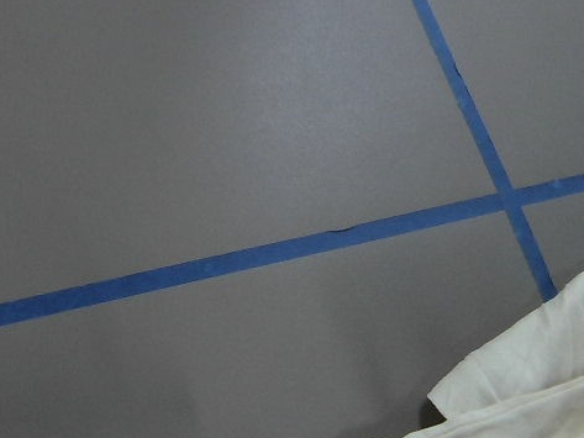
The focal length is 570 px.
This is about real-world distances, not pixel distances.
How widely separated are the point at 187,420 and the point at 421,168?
0.17 metres

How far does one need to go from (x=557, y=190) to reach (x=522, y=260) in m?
0.05

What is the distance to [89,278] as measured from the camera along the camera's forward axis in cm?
25.7

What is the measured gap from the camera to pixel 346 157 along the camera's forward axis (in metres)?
0.30

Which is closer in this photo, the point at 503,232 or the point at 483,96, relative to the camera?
the point at 503,232

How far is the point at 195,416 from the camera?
246mm

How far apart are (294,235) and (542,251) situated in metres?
0.13

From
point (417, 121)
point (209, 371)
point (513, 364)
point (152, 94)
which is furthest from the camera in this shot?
point (417, 121)

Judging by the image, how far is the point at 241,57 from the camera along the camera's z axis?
1.025 feet

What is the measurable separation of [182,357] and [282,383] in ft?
0.15

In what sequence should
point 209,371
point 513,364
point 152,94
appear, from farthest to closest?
point 152,94, point 513,364, point 209,371

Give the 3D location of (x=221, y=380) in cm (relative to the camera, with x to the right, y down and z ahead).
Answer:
(-3.1, 7.2, 25.3)

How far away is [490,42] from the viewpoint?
0.35m

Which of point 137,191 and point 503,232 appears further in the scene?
point 503,232

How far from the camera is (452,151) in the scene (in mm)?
317

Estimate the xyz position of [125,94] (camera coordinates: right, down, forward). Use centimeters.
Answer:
(-8.6, -6.4, 29.2)

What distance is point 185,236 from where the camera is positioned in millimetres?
273

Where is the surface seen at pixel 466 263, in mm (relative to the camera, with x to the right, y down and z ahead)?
(87, 22, 295)

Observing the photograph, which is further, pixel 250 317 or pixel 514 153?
pixel 514 153

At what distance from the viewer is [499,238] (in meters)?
0.30

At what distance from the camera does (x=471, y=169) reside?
12.40 inches

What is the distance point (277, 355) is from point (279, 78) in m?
0.15

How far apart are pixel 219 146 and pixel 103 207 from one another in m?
0.07
